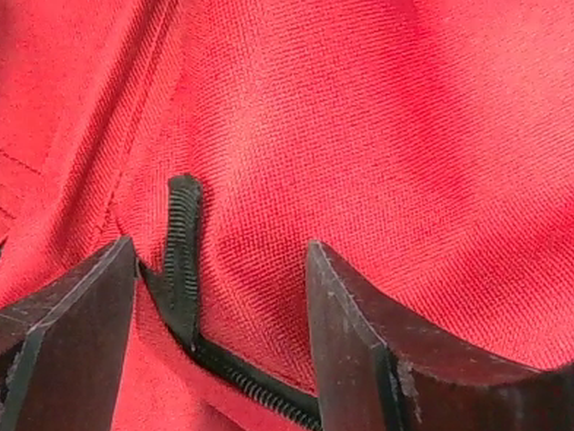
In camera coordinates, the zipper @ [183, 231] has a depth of 0.148 m.
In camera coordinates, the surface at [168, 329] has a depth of 0.152 m.
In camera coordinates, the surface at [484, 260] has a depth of 0.162 m.
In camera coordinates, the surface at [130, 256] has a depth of 0.141 m.
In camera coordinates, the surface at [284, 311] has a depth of 0.148 m.
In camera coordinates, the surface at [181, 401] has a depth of 0.190 m.
